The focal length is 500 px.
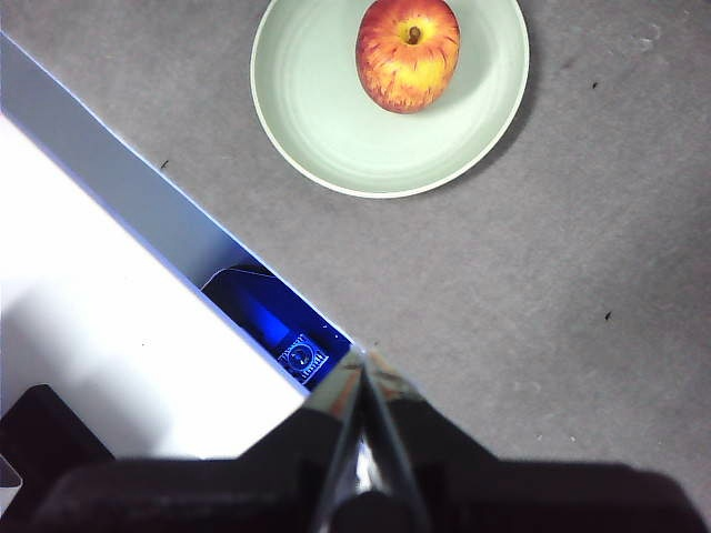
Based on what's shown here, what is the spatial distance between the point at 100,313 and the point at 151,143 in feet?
0.460

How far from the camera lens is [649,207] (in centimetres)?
35.0

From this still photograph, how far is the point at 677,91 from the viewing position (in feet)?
1.170

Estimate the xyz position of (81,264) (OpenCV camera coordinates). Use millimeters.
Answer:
(-224, 0, 398)

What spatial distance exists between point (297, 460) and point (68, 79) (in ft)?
1.514

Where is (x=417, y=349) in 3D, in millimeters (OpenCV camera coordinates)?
(38, 61, 360)

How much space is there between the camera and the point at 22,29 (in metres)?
0.434

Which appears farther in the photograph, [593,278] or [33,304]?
[33,304]

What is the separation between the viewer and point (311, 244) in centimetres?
37.9

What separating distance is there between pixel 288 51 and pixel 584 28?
0.225 meters

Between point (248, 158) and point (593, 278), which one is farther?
point (248, 158)

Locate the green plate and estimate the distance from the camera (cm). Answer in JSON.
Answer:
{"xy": [323, 112], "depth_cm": 38.9}

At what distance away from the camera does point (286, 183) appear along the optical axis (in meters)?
0.388

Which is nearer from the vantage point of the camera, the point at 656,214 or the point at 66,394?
the point at 656,214

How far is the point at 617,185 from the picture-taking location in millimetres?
354

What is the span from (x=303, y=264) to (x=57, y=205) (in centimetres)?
21.1

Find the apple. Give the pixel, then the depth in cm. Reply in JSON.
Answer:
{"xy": [406, 53], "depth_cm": 31.1}

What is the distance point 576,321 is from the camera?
34.7 centimetres

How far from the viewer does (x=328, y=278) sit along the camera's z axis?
0.375m
